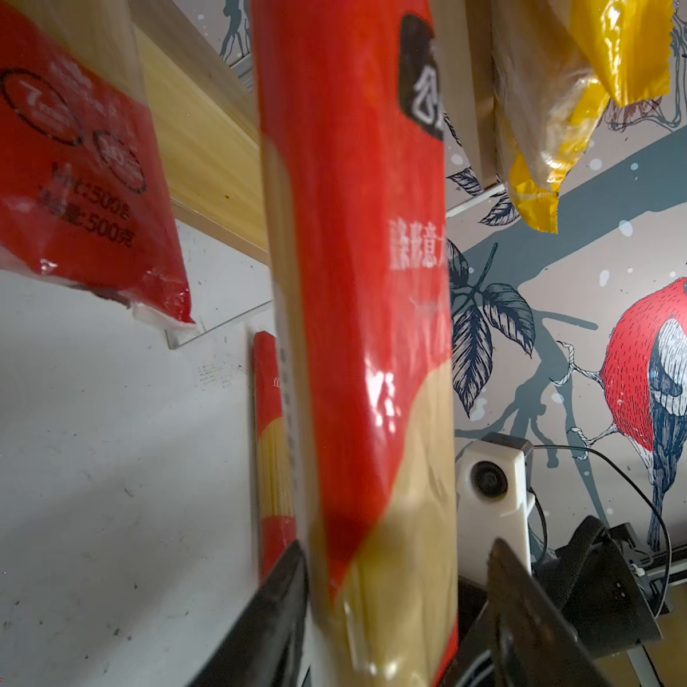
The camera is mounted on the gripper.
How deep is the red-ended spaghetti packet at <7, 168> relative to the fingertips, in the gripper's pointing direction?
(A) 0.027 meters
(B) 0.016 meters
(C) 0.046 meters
(C) 0.046 meters
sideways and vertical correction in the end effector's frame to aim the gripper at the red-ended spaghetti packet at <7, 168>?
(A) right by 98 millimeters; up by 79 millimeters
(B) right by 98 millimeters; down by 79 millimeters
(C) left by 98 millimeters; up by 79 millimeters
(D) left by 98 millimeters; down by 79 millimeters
(C) left by 98 millimeters; up by 79 millimeters
